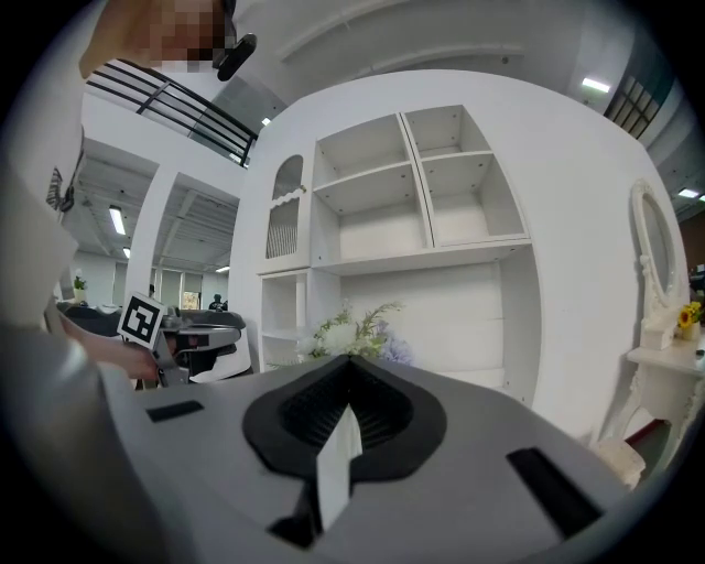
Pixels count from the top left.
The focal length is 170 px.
- nearest to cam (point <241, 271>|the flowers at <354, 327>): The flowers at <354, 327>
- measured depth of point <496, 215>: 47 cm
- dist point <314, 272> to the flowers at <354, 327>: 39 cm
- camera depth of point <369, 282>: 76 cm
- Distance (point <241, 271>, point <329, 344>): 155 cm
- viewer distance to point <314, 272>: 59 cm
- camera proximity point <329, 344> vs point <494, 344>: Point <329, 344>
- point <234, 169> depth: 157 cm
